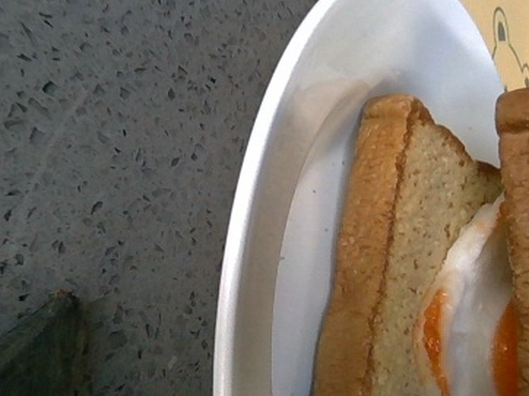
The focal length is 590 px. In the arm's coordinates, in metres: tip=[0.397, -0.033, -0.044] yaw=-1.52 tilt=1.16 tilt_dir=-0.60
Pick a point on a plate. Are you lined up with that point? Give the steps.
Plate: pixel (387, 31)
Spot straight below the gripper: (259, 316)
Error right in the image ≈ 0.040 m
Error up in the image ≈ 0.077 m
Image right, in the arm's axes = (cos(yaw), sin(yaw)) = (cos(-1.52), sin(-1.52)) = (0.051, -0.999)
Image up, in the arm's axes = (-sin(yaw), cos(yaw)) = (0.999, 0.051)
Move = error right · image right + error up · image up = 0.040 · (0.051, -0.999) + 0.077 · (0.999, 0.051) = (0.079, -0.036) m
Target = tip + move = (0.397, -0.033) + (0.079, -0.036) = (0.476, -0.069) m
Length of the move = √(0.079² + (-0.036)²) = 0.087 m
Lined up (within 0.02 m)? 0.087 ≥ 0.02, so no
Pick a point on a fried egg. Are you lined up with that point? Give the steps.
Fried egg: pixel (466, 323)
Spot straight below the gripper: (259, 316)
Error right in the image ≈ 0.080 m
Error up in the image ≈ 0.004 m
Image right, in the arm's axes = (cos(yaw), sin(yaw)) = (cos(-1.52), sin(-1.52)) = (0.051, -0.999)
Image up, in the arm's axes = (-sin(yaw), cos(yaw)) = (0.999, 0.051)
Move = error right · image right + error up · image up = 0.080 · (0.051, -0.999) + 0.004 · (0.999, 0.051) = (0.008, -0.080) m
Target = tip + move = (0.397, -0.033) + (0.008, -0.080) = (0.405, -0.113) m
Length of the move = √(0.008² + (-0.080)²) = 0.080 m
Lined up (within 0.02 m)? 0.080 ≥ 0.02, so no
